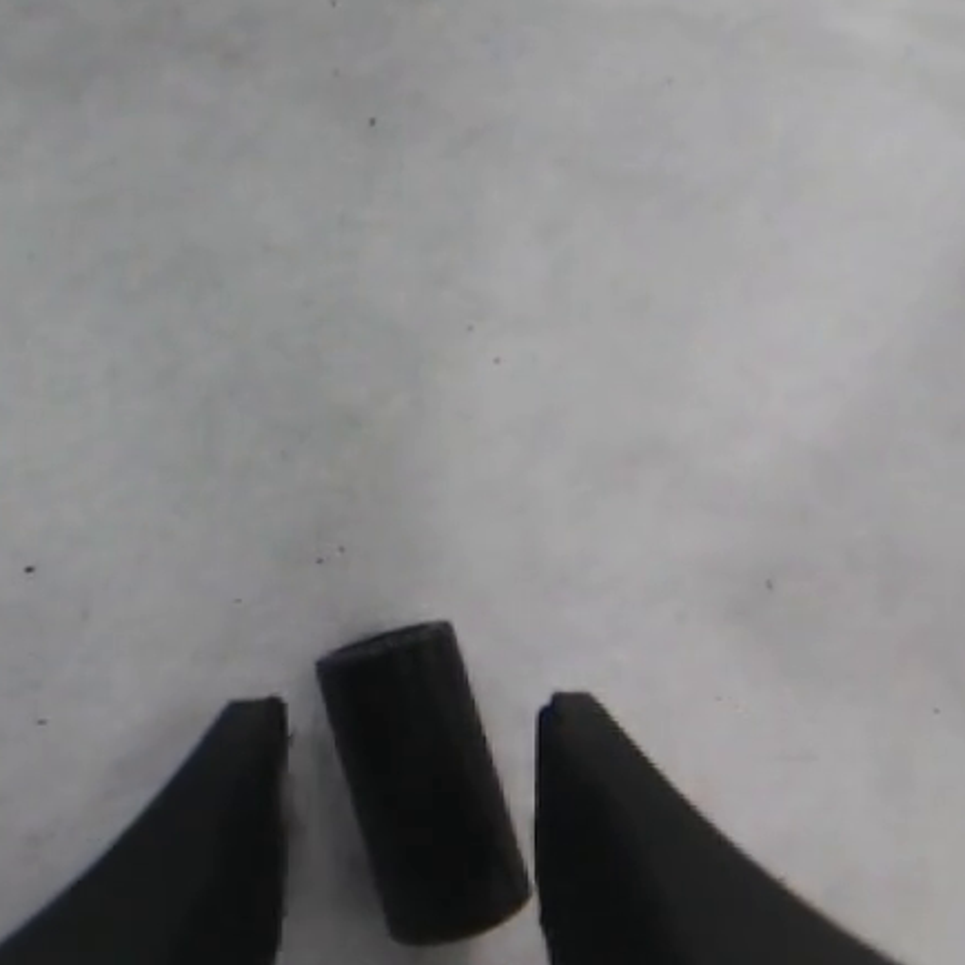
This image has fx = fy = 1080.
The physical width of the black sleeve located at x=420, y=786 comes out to 1.7 cm.
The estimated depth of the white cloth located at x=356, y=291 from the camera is 14.2 cm.
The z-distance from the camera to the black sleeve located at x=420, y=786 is 12.1 cm.
